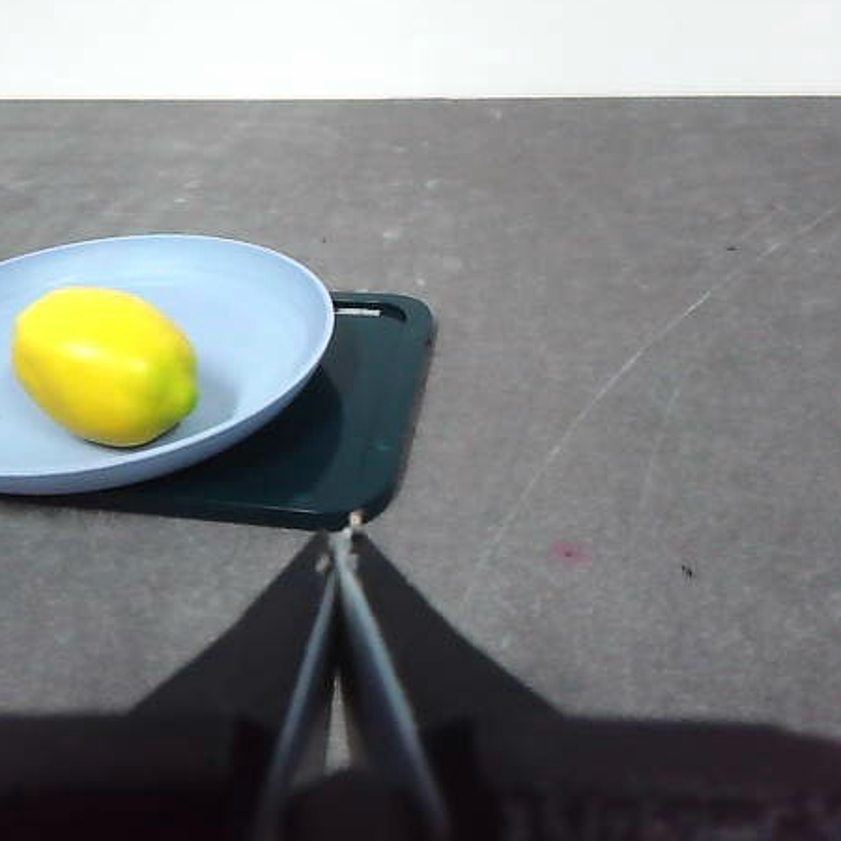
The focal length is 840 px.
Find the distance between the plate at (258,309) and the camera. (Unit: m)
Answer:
About 0.40 m
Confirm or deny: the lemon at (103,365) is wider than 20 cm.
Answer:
Nope
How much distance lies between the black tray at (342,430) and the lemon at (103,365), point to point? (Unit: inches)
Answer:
About 4 in
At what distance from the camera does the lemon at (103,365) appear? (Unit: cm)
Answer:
About 31 cm
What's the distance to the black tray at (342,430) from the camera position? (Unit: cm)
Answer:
About 34 cm
